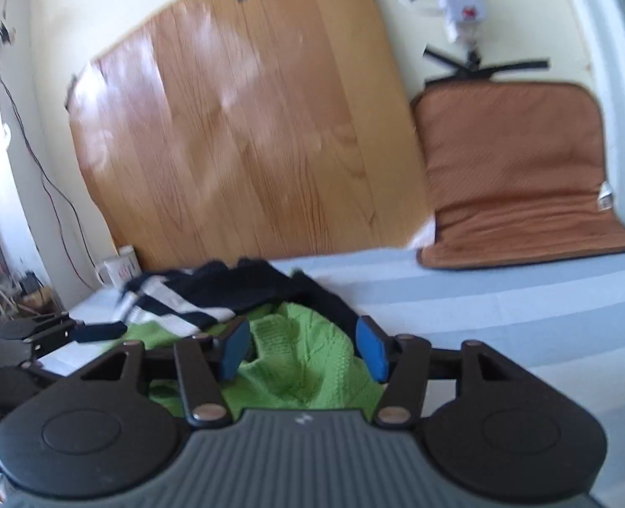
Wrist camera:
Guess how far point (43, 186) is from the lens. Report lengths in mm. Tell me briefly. From the lens, point (43, 186) is about 643 mm away.
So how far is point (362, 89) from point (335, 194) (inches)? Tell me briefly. From point (362, 89) to point (335, 194) it is 6.9 in.
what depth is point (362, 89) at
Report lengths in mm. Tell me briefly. Relative to the camera, point (362, 89) sits at a depth of 415 mm.
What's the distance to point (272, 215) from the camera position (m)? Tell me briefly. From the viewpoint of this photo, point (272, 215) is 0.549 m away.
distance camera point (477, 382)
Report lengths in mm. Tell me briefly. Point (477, 382) is at a depth of 64 mm.
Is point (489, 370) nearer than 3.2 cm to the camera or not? No.
